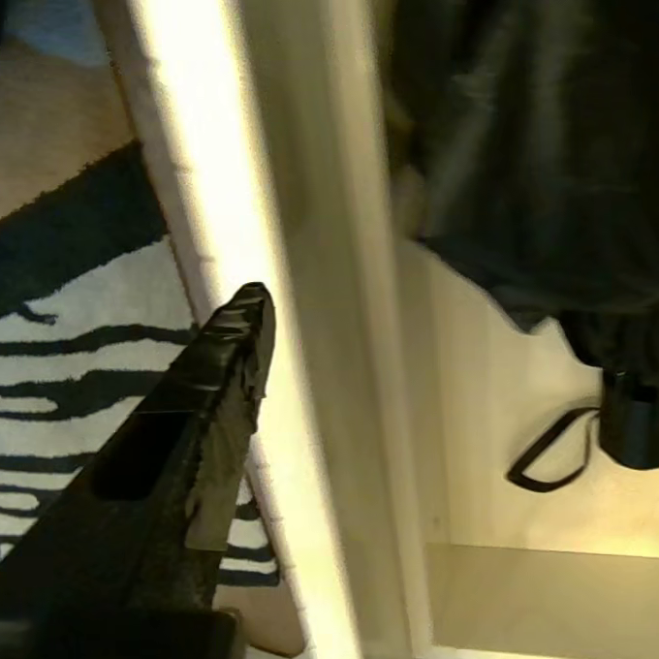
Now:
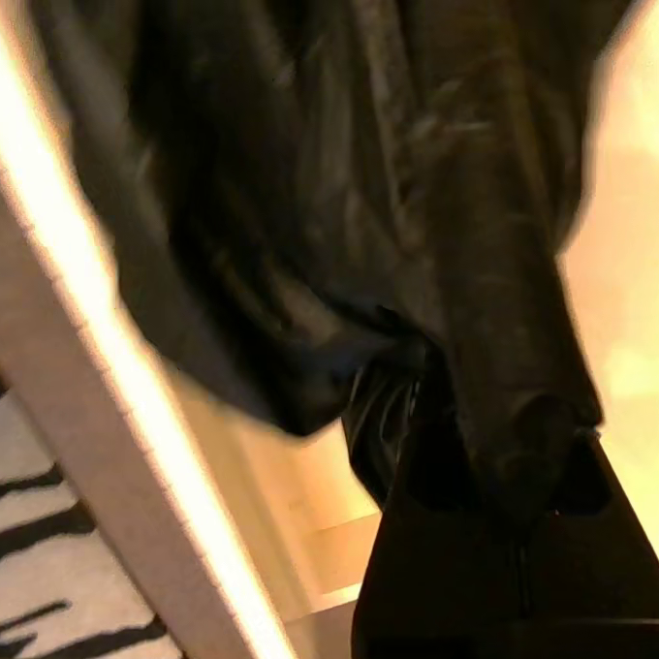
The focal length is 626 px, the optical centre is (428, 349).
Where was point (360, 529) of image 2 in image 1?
[497, 568]
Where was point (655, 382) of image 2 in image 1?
out of view
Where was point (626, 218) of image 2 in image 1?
out of view
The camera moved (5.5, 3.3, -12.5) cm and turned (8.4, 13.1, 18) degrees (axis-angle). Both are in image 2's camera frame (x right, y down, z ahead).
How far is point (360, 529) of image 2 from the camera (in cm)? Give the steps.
Same point in image 1: (497, 568)
Lens distortion: small
With the camera's turn undone = (497, 568) rotated by (-8.4, -13.1, -18) degrees = (438, 661)
Shift in y = 661 - 529 = 132 px
Pixels from centre = 661 - 349 = 312 px
Depth = (focal length * move down - pixels from centre * move ahead) / shift = (626 * 3.3 - 312 * (-12.5)) / 132 = (2065.8 - (-3900)) / 132 = 5965.8 / 132 = 45.2 cm
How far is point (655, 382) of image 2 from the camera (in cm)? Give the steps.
Same point in image 1: out of view, so can't triangulate
Depth ~ 30.2 cm
